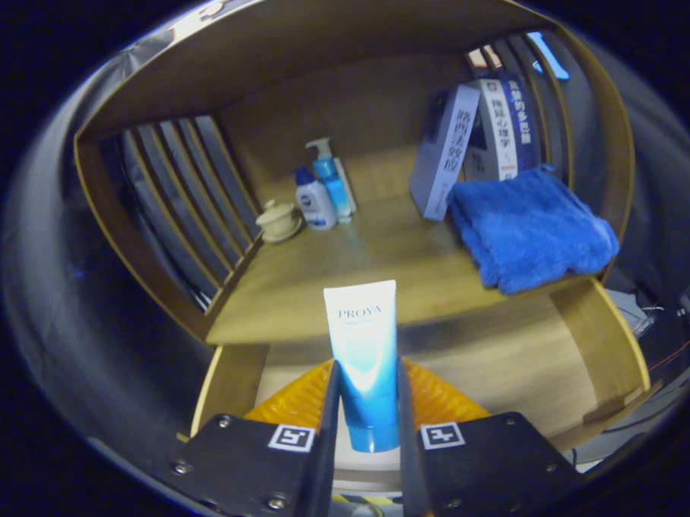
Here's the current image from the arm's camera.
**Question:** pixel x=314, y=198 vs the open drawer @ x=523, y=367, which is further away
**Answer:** pixel x=314, y=198

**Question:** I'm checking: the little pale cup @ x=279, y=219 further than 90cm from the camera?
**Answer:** no

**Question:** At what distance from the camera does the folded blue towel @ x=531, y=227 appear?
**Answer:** ~0.193m

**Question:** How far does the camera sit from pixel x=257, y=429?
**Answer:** ~0.060m

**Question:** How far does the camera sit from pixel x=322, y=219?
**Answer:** ~0.436m

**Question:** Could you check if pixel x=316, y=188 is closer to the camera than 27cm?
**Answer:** no

